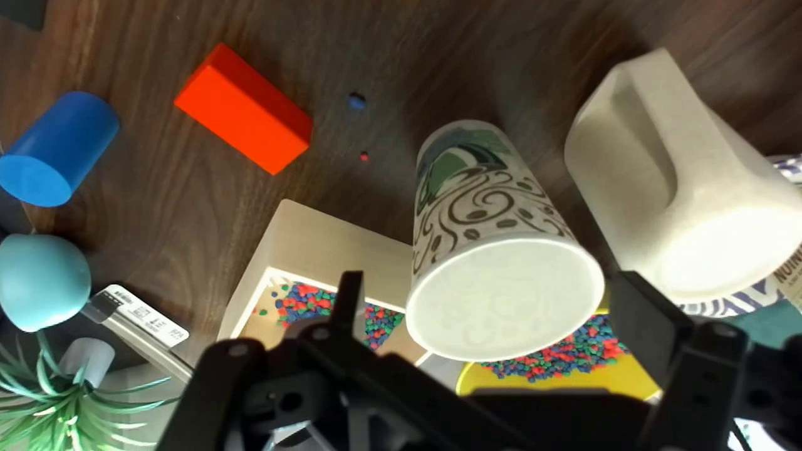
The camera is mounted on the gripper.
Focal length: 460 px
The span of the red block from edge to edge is 3.8 centimeters.
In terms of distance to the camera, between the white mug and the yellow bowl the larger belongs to the yellow bowl.
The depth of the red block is 22.0 centimeters.
